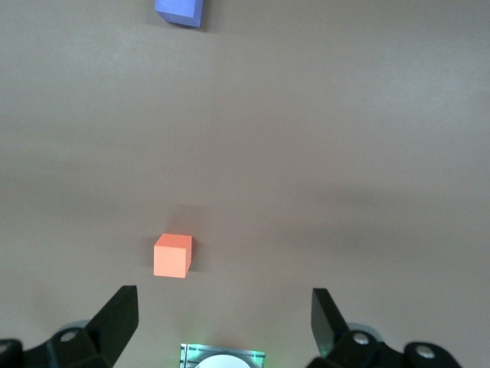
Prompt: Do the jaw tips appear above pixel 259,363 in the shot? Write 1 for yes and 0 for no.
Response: 1.

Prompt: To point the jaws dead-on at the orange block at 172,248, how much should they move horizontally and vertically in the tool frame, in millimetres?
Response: To center the orange block at 172,248 on the tool axis, the gripper moves 125 mm to the left and 104 mm down.

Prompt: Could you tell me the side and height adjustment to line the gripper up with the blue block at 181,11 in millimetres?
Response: Correction is 86 mm to the left and 288 mm up.

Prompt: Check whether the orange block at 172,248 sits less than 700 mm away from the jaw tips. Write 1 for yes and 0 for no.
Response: 1

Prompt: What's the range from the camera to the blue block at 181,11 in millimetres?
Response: Roughly 447 mm from the viewpoint.

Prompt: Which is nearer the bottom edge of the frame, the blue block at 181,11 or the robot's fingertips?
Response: The robot's fingertips are closer to the bottom edge than the blue block at 181,11.

